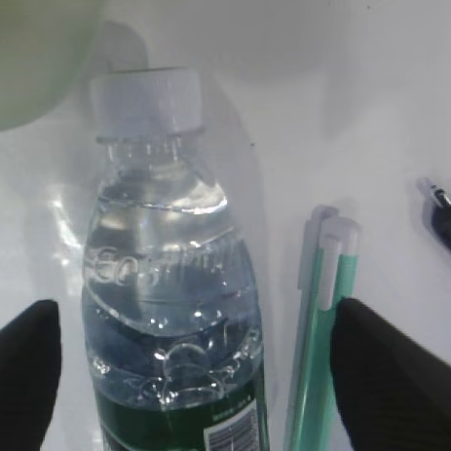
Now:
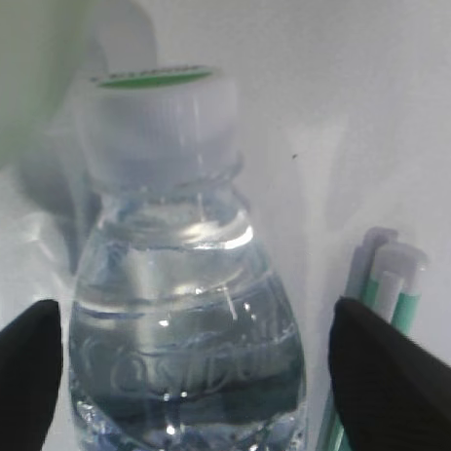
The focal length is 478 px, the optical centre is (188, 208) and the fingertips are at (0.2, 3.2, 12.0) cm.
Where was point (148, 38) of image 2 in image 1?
[141, 49]
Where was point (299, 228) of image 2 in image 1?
[259, 202]
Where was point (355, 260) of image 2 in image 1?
[306, 232]
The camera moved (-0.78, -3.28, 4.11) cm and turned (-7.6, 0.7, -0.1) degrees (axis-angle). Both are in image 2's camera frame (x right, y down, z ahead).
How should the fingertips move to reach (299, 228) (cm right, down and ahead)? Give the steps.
In image 1: (259, 202)
Lens distortion: small
Corrected for the turn = (259, 202) rotated by (7.6, -0.7, 0.1) degrees = (254, 138)
Disparity in y = 138 - 228 = -90 px
Pixels from centre = 138 - 208 = -70 px
Depth = (focal length * move down - pixels from centre * move ahead) / disparity = (478 * (-3.28) - (-70) * 4.11) / (-90) = (-1567.84 - (-287.7)) / (-90) = -1280.14 / (-90) = 14.2 cm
Right of the camera = (x - centre x) * depth / focal length = (299 - 188) * 14.2 / 478 = 3.3 cm
Down from the camera = (y - centre y) * depth / focal length = (228 - 208) * 14.2 / 478 = 0.6 cm
From the fingertips = (right, down, depth) - fingertips = (3.3, 0.6, 14.2) - (0.2, 3.2, 12.0) = (3.1, -2.6, 2.2) cm
Between the fingers? no
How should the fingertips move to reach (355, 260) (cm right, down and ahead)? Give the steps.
In image 1: (306, 232)
Lens distortion: small
Corrected for the turn = (306, 232) rotated by (7.6, -0.7, 0.1) degrees = (300, 169)
Disparity in y = 169 - 260 = -91 px
Pixels from centre = 169 - 208 = -39 px
Depth = (focal length * move down - pixels from centre * move ahead) / disparity = (478 * (-3.28) - (-39) * 4.11) / (-91) = (-1567.84 - (-160.29)) / (-91) = -1407.55 / (-91) = 15.5 cm
Right of the camera = (x - centre x) * depth / focal length = (355 - 188) * 15.5 / 478 = 5.4 cm
Down from the camera = (y - centre y) * depth / focal length = (260 - 208) * 15.5 / 478 = 1.7 cm
From the fingertips = (right, down, depth) - fingertips = (5.4, 1.7, 15.5) - (0.2, 3.2, 12.0) = (5.2, -1.5, 3.5) cm
Between the fingers? no
